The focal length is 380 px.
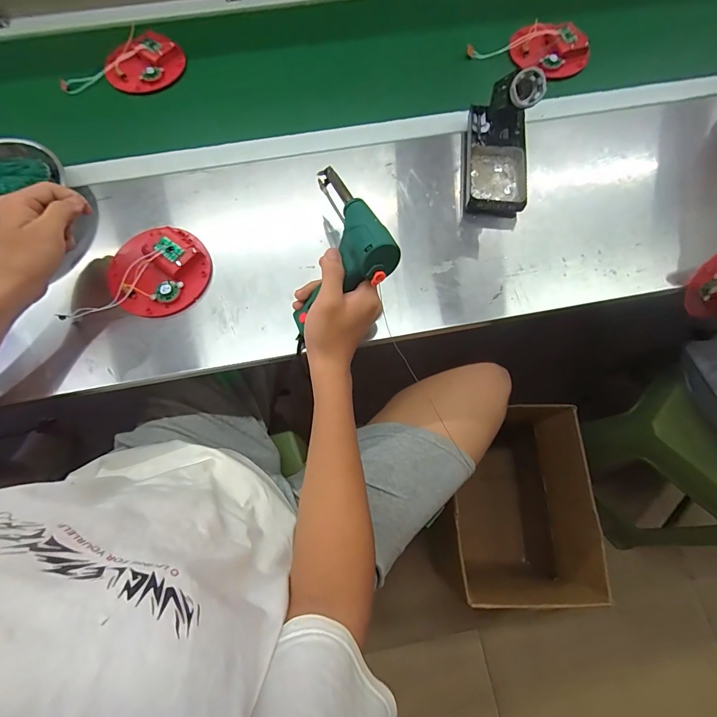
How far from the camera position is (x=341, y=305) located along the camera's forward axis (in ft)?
1.232

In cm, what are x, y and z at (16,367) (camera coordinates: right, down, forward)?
(-41.5, 1.1, 46.0)

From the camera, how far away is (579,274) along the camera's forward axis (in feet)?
1.599

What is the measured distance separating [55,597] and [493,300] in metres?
0.474

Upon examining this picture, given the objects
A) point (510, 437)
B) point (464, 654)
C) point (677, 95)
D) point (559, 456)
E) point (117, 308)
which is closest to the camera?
point (117, 308)

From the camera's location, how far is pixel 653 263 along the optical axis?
19.56 inches

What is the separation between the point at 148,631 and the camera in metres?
0.208

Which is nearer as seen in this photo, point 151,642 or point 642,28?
point 151,642

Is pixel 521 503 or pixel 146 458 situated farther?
pixel 521 503

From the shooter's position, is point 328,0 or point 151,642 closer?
point 151,642

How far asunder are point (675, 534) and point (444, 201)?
0.919 m

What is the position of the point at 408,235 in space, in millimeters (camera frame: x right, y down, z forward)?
(67, -163, 504)

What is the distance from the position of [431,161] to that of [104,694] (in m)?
0.611

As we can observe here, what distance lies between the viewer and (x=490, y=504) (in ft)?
3.466

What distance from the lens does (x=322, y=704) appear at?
24.5cm

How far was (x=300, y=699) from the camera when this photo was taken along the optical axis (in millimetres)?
248

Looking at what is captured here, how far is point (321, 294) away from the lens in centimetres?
37.5

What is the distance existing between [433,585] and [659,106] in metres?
1.130

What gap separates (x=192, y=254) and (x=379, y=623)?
3.381 feet

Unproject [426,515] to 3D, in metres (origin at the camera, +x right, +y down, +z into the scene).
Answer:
(0.093, 0.217, 0.521)

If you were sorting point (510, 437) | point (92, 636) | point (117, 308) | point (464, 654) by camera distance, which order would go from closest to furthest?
1. point (92, 636)
2. point (117, 308)
3. point (464, 654)
4. point (510, 437)

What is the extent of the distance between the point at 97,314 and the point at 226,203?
8.53 inches

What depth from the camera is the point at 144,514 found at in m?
0.324
